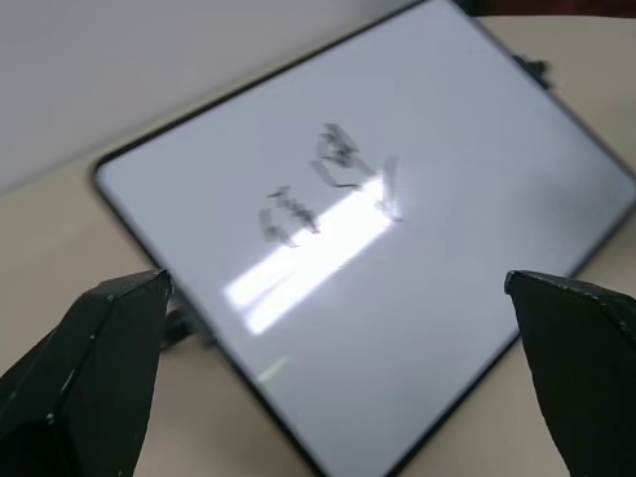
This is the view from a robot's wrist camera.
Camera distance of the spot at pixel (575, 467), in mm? 81 mm
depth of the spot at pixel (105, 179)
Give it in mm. 240 mm
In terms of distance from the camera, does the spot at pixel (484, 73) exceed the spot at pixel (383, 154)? Yes
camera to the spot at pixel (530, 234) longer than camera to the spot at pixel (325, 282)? Yes
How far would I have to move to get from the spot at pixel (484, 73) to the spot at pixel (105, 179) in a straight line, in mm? 247 mm
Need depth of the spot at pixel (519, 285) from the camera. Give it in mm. 105 mm
